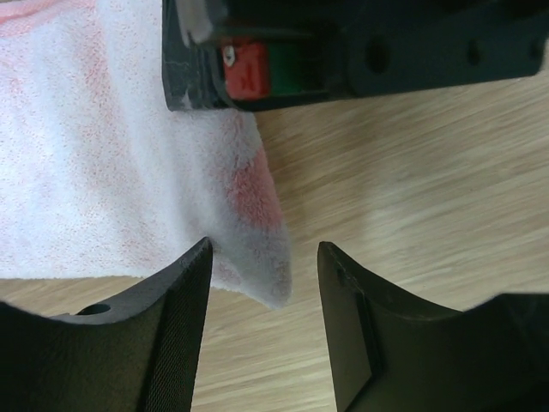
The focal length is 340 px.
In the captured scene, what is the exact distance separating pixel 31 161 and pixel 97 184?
0.038 meters

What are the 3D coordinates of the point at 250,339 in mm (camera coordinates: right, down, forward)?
(-16, 81, 207)

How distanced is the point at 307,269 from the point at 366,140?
0.075 metres

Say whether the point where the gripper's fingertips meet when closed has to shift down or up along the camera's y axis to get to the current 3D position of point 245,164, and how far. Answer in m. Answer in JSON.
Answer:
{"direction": "up", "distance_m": 0.038}

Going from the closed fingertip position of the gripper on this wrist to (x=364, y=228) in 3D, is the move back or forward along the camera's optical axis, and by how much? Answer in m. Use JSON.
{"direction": "forward", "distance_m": 0.023}

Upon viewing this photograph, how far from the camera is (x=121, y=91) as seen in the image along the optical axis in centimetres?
15.2

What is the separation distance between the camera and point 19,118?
0.165 metres

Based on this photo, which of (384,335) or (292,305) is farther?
(292,305)

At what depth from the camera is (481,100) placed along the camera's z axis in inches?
5.70

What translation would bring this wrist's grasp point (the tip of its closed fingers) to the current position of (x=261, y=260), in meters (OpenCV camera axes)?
(-0.004, 0.008, 0.016)

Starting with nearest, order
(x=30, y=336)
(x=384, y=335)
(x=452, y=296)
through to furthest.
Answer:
1. (x=30, y=336)
2. (x=384, y=335)
3. (x=452, y=296)

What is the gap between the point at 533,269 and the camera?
0.543 feet

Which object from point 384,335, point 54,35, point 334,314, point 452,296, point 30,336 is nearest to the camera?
point 30,336

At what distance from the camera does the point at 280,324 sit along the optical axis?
0.655 feet

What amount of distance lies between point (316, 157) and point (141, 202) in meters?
0.092

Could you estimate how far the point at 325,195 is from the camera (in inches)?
6.67

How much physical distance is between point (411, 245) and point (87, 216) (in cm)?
17.1

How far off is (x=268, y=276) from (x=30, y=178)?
13.6 cm

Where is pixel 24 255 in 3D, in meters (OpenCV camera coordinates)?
(-0.148, 0.028, 0.196)

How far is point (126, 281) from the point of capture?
20.6 cm

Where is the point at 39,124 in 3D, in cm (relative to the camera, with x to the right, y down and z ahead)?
(-11.6, -4.1, 16.5)

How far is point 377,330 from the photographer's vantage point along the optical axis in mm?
70

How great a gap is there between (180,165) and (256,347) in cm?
12.2

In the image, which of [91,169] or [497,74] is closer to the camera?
[497,74]

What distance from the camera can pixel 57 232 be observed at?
187mm

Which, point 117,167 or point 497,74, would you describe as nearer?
point 497,74

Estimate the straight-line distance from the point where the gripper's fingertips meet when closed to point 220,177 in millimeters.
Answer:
39
